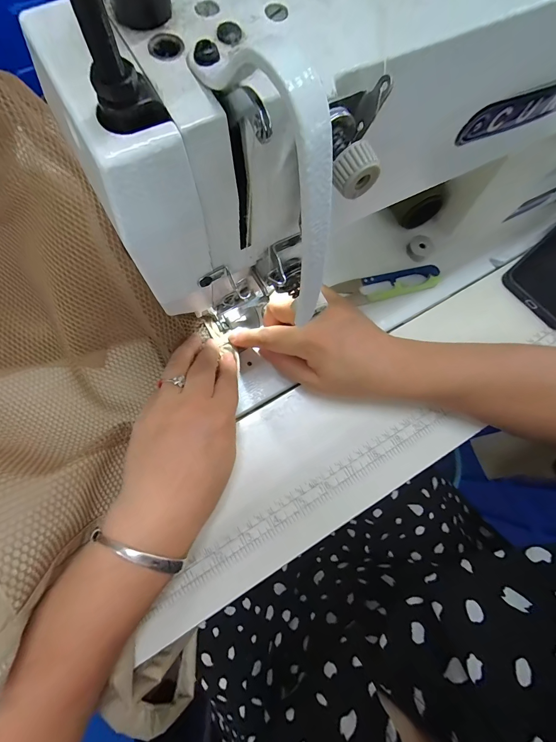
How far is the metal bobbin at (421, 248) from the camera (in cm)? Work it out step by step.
Edges: (406, 248), (433, 248)
True size ≈ 2.9 cm
Size in pixels = 433 - 406 = 27 px
Focal length ≈ 320 px
Depth = focal length * true size / size in pixels = 320 * 2.9 / 27 = 34.4 cm
